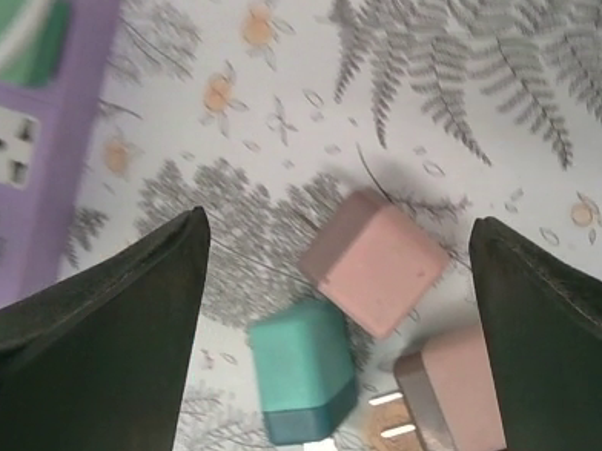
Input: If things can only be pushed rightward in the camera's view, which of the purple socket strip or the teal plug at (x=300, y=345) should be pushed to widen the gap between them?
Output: The teal plug.
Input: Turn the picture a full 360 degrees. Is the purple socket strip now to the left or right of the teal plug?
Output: Left.
